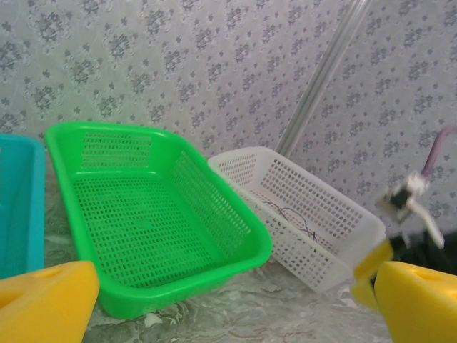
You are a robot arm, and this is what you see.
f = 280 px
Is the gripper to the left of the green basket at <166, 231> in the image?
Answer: No
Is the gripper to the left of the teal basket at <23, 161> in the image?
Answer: No
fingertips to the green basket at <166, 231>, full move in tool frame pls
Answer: Left: 11.9 cm; down: 23.0 cm; forward: 32.2 cm
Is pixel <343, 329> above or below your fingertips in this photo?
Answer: Below
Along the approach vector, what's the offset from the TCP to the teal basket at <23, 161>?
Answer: About 28.5 cm
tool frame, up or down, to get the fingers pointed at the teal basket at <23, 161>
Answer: Down
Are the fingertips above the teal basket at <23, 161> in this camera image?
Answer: No
